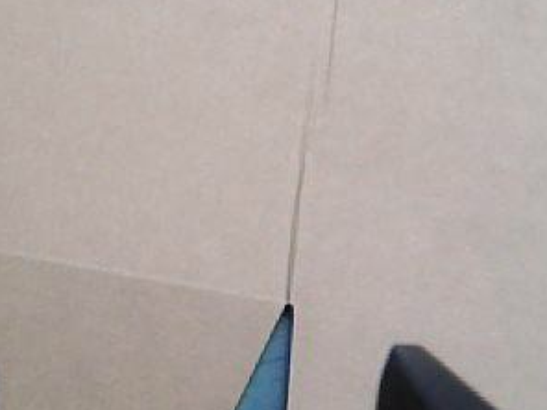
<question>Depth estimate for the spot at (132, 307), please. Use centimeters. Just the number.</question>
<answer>33.5</answer>
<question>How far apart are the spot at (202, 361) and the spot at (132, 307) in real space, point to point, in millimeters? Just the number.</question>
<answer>32</answer>
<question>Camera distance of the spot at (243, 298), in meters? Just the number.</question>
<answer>0.341</answer>
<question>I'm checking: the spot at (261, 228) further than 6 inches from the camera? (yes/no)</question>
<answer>Yes</answer>
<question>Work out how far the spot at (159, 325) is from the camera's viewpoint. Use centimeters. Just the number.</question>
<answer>33.4</answer>
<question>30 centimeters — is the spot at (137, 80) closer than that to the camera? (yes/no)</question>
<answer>No</answer>
